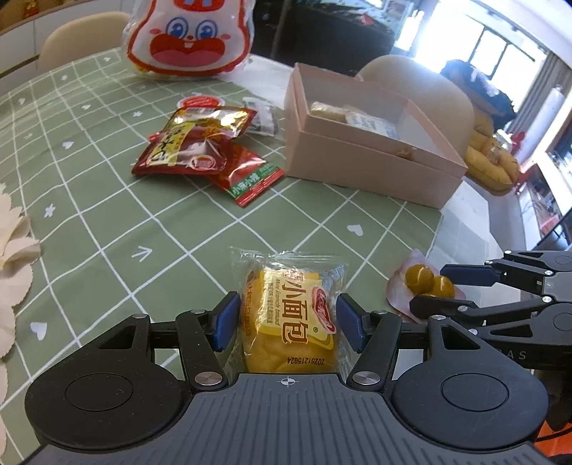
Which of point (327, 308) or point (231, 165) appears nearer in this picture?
point (327, 308)

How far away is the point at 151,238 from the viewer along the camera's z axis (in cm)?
18.0

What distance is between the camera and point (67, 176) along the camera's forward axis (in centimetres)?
19.2

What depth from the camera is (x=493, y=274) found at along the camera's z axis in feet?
0.562

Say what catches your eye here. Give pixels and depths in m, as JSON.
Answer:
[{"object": "big rabbit-face bag", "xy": [190, 36], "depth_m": 0.307}, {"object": "green checked tablecloth", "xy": [107, 222], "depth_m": 0.177}, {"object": "open pink box", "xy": [361, 157], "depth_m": 0.241}, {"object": "yellow mini bread packet", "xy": [291, 318], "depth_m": 0.123}]

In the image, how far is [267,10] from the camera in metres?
1.643

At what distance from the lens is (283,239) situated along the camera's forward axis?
0.682ft

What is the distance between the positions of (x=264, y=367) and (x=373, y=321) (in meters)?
0.054

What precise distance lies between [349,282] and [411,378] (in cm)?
14.2

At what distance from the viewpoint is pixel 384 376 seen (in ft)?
0.200

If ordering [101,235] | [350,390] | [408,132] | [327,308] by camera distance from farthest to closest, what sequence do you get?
1. [408,132]
2. [101,235]
3. [327,308]
4. [350,390]

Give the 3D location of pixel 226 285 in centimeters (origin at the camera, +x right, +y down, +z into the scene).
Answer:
(-4.0, 3.2, 17.2)

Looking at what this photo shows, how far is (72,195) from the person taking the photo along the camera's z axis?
18.1 centimetres

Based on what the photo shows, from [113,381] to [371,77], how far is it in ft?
2.812

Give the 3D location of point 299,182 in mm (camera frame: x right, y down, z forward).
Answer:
(12, -52, 256)

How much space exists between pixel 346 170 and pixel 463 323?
0.575 feet

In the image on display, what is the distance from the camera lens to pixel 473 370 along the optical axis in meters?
0.054

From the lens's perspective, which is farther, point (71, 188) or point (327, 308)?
point (71, 188)
